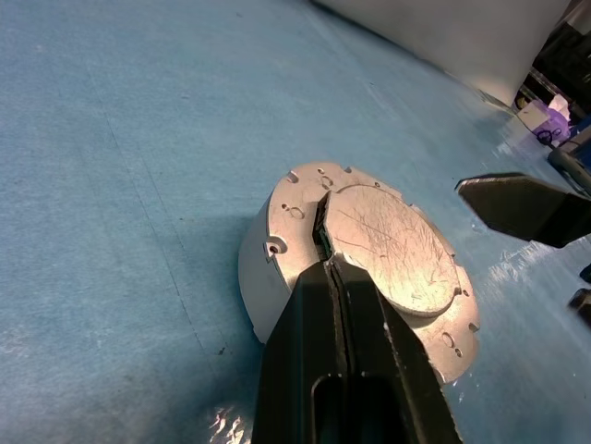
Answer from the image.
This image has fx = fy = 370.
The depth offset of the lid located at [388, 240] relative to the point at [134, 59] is -58 millimetres.
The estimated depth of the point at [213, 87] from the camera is 208 millimetres.
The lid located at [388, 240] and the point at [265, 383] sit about 77 millimetres from each other.
